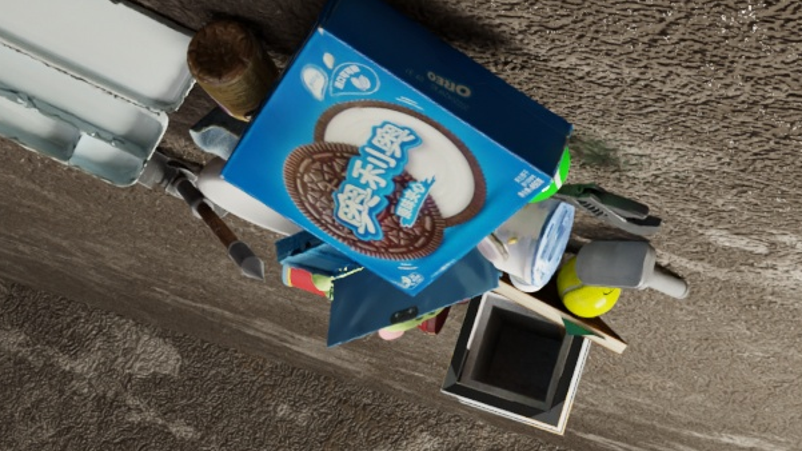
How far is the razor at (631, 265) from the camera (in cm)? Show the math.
Edges: (575, 267), (687, 284)
Physical span across the line of sight ~ 11.4 cm
Apparent span = sqrt((687 - 575)**2 + (284 - 267)**2) = 113 px
Focal length ~ 1220 px
Distance from the camera = focal length * physical span / apparent span = 1220 * 11.4 / 113 = 123.1 cm
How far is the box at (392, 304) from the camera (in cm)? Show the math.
Edges: (277, 261), (498, 282)
Physical span across the line of sight ~ 22.0 cm
Apparent span = sqrt((498 - 277)**2 + (282 - 261)**2) = 222 px
Distance from the camera = focal length * physical span / apparent span = 1220 * 22.0 / 222 = 120.9 cm
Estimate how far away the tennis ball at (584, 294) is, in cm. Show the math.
Edges: (557, 272), (609, 311)
Physical span across the line of sight ~ 6.7 cm
Apparent span = sqrt((609 - 557)**2 + (311 - 272)**2) = 65 px
Distance from the camera = focal length * physical span / apparent span = 1220 * 6.7 / 65 = 125.8 cm
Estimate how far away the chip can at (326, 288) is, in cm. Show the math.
Edges: (281, 280), (440, 331)
Physical span across the line of sight ~ 21.7 cm
Apparent span = sqrt((440 - 281)**2 + (331 - 280)**2) = 167 px
Distance from the camera = focal length * physical span / apparent span = 1220 * 21.7 / 167 = 158.5 cm
